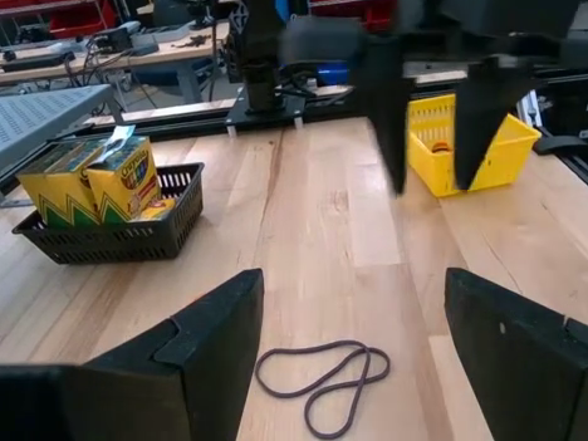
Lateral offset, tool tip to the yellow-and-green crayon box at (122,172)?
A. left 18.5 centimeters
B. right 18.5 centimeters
A. left 18.5 centimeters
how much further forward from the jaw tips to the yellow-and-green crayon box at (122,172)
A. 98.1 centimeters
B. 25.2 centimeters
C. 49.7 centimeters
B. 25.2 centimeters
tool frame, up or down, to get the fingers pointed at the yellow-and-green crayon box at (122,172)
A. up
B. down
B. down
